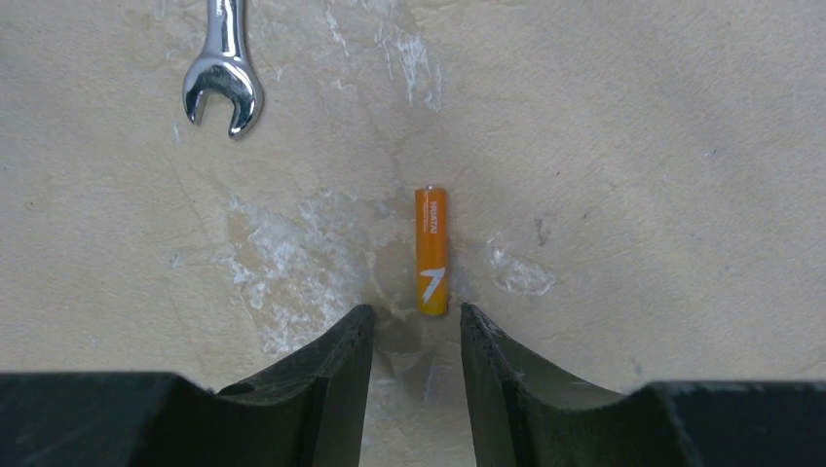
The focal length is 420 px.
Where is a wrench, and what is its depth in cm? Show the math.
Position in the image: (219, 73)
Edges: (189, 69), (252, 69)
Size in pixels = 252 − 189 = 63 px
True size ≈ 2.0 cm
Distance = focal length × true size / size in pixels = 420 × 2.0 / 63 = 13.3 cm
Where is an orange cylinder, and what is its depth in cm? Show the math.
Position in the image: (431, 197)
Edges: (431, 186), (433, 314)
Size in pixels = √((433 − 431)² + (314 − 186)²) = 128 px
True size ≈ 4.3 cm
Distance = focal length × true size / size in pixels = 420 × 4.3 / 128 = 14.1 cm
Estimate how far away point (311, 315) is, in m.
0.15
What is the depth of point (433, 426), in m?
0.16
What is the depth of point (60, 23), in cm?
13.4
